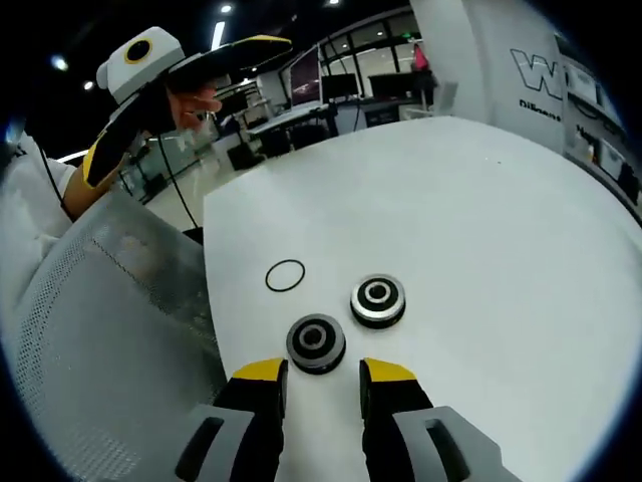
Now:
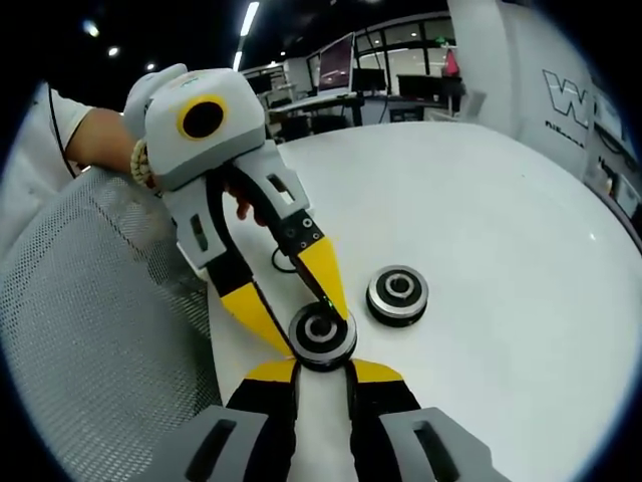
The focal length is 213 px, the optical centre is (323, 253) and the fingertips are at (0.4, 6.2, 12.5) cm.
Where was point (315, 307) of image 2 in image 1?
[308, 319]
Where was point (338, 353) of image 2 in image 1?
[330, 358]
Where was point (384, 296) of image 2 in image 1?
[365, 303]
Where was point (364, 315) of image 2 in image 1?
[350, 321]
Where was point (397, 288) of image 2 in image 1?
[376, 295]
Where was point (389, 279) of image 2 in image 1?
[368, 288]
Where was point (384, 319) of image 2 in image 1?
[367, 323]
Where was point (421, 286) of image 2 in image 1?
[398, 291]
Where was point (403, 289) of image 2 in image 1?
[381, 295]
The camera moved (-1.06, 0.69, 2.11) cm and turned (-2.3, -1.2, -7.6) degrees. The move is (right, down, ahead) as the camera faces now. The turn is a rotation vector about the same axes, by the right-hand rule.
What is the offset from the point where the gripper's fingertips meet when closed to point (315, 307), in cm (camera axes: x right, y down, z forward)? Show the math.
In image 1: (308, 319)
Lens distortion: too large to triangulate
Depth ~ 13.2 cm
Right of the camera = (x - centre x) * depth / focal length = (315 - 323) * 13.2 / 213 = -0.5 cm
Down from the camera = (y - centre y) * depth / focal length = (307 - 253) * 13.2 / 213 = 3.3 cm
Offset = (right, down, depth) - fingertips = (-0.5, 3.3, 13.2) - (0.4, 6.2, 12.5) = (-0.9, -2.9, 0.7) cm
Would closing now pinch that exact spot? no
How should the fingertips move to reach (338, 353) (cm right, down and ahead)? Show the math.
In image 1: (330, 358)
Lens distortion: too large to triangulate
Depth ~ 11.1 cm
Right of the camera ~ 0.8 cm
Down from the camera ~ 5.6 cm
Offset = (right, down, depth) - fingertips = (0.8, 5.6, 11.1) - (0.4, 6.2, 12.5) = (0.4, -0.6, -1.4) cm
Would closing now pinch that exact spot? yes
